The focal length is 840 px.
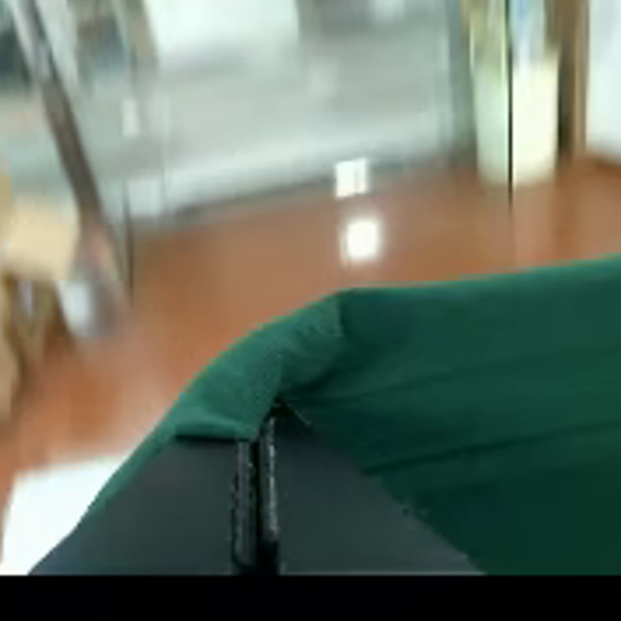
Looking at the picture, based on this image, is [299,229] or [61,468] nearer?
[61,468]

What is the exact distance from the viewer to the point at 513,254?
4.202ft

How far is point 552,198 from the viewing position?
1.405m

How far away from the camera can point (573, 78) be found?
160.5cm

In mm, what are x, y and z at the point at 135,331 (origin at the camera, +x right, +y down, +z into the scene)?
(-264, 32, 1259)

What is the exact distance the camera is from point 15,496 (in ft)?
3.304

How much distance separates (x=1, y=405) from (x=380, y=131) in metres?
0.883

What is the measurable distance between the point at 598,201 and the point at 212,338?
0.661 metres

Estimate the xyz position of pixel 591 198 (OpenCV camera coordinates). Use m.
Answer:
(0.454, -0.182, 1.388)

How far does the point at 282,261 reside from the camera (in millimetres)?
1361

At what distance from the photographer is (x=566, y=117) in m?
1.639

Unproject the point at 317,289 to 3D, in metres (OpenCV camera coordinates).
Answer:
(0.010, -0.032, 1.278)

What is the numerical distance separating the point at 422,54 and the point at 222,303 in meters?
0.651

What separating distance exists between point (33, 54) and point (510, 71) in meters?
0.819

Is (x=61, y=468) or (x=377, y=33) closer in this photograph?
(x=61, y=468)

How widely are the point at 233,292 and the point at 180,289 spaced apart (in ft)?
0.305

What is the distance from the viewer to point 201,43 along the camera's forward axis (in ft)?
4.736

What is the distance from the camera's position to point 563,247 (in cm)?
127.9

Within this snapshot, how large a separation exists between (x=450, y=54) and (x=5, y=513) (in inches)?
44.82

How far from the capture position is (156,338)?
1234 mm
